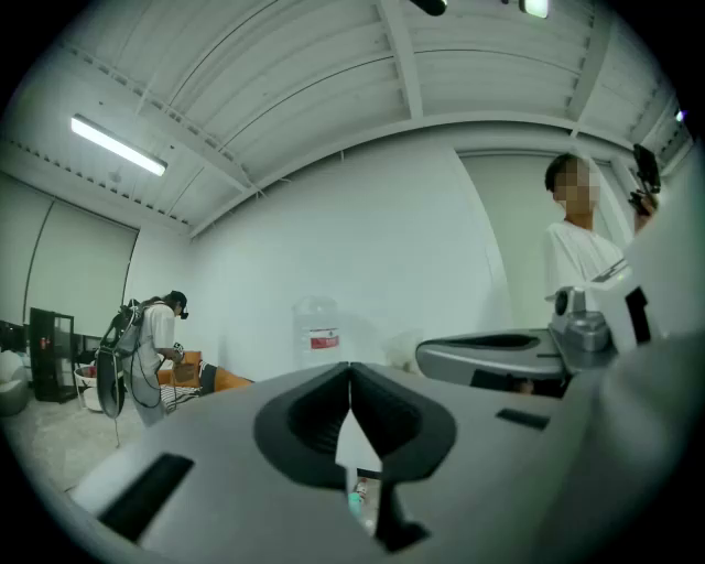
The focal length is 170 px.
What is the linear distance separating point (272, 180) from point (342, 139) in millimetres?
865

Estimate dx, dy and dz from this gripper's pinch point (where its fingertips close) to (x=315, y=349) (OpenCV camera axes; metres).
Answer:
(-0.199, 0.297, 0.702)

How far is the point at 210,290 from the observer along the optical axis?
1.842 m

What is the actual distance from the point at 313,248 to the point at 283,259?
323mm

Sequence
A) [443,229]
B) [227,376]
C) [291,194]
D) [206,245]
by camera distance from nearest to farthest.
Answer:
1. [443,229]
2. [227,376]
3. [291,194]
4. [206,245]

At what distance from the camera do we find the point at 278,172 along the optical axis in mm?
1475

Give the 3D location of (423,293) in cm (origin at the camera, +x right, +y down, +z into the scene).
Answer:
(42.0, 6.9, 94.1)

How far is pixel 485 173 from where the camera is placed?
1.038 metres

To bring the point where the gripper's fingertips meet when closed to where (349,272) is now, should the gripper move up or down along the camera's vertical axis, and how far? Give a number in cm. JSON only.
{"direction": "up", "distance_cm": 11.8}

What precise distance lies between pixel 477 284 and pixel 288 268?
54.86 inches

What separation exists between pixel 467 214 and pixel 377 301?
839 mm

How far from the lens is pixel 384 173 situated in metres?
1.219

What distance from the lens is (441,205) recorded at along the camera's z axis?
100.6 cm

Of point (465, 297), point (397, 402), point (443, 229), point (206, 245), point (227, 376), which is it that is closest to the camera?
point (397, 402)

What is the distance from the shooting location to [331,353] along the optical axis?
840 mm

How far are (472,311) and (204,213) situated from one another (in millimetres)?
3566

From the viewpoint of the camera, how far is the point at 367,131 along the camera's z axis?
3.714 ft

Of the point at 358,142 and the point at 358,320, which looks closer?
the point at 358,320

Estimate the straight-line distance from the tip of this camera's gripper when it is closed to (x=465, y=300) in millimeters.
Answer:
974

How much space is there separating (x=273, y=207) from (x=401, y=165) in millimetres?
1365

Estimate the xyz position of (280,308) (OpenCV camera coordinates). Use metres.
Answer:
(-0.602, 0.225, 1.311)

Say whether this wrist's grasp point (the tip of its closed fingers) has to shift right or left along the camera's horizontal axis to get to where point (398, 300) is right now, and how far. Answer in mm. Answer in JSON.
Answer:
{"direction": "right", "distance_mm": 269}

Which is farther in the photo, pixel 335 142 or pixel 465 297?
pixel 335 142

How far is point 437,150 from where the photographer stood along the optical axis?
1098mm

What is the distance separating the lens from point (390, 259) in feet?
3.469

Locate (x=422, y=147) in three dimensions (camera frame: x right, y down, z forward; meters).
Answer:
(0.610, -1.184, 1.157)

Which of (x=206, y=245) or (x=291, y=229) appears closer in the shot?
(x=291, y=229)
